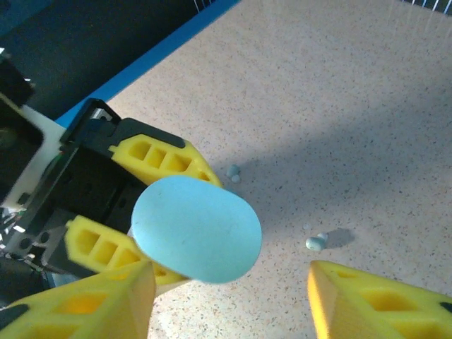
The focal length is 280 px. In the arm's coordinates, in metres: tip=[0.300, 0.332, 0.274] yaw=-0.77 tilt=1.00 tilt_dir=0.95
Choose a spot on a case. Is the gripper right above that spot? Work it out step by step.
Case: at (195, 230)
Going straight down, the gripper lands at: (244, 284)
Offset right in the picture ≈ -0.017 m
Offset up in the picture ≈ 0.021 m
Picture right, in the arm's axes = (cos(yaw), sin(yaw)) = (cos(-0.77), sin(-0.77)) = (0.718, -0.696)
Picture up, in the arm's axes = (-sin(yaw), cos(yaw)) = (0.696, 0.718)
Move = offset right × picture right + offset up × picture up = -0.017 × (0.718, -0.696) + 0.021 × (0.696, 0.718) = (0.002, 0.027) m
Target = tip + move = (0.300, 0.332) + (0.002, 0.027) = (0.302, 0.359) m
Distance to move = √(0.002² + 0.027²) = 0.027 m
Lined up (within 0.02 m)? 0.027 ≥ 0.02, so no
